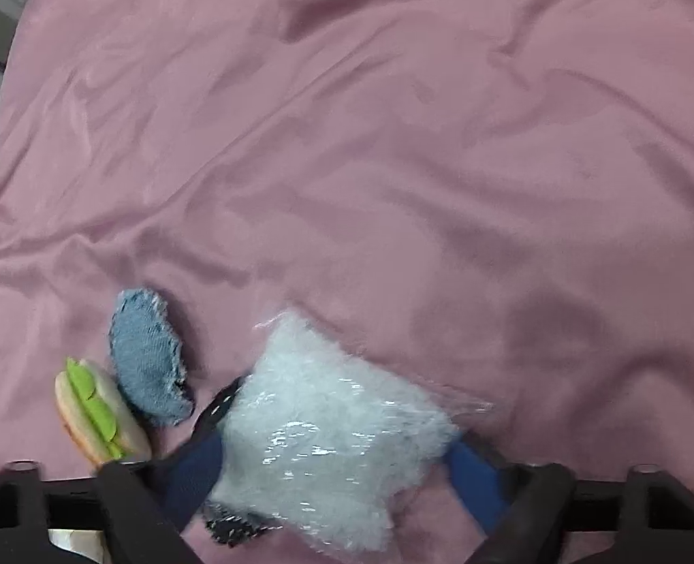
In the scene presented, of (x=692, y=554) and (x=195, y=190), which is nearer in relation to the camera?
(x=692, y=554)

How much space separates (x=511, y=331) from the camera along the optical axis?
0.132 m

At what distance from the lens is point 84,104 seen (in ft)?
0.923

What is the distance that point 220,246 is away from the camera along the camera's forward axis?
19.5 cm

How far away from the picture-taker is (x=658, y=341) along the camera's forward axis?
0.110m

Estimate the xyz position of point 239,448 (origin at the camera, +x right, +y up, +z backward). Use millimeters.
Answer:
(-31, -47, -138)

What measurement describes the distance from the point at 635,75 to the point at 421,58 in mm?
73

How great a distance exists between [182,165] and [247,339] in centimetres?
8.8

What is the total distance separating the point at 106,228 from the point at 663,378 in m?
0.241

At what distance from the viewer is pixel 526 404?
0.419 ft

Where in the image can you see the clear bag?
[332,444]

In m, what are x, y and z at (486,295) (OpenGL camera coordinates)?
(0.039, -0.004, -0.137)

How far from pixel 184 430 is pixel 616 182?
18.7 centimetres

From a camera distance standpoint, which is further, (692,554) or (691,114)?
(691,114)

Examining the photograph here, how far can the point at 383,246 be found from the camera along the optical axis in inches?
6.22

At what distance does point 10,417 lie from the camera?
286 millimetres

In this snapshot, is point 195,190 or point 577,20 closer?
point 577,20

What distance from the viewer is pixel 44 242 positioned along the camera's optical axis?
26.8 centimetres
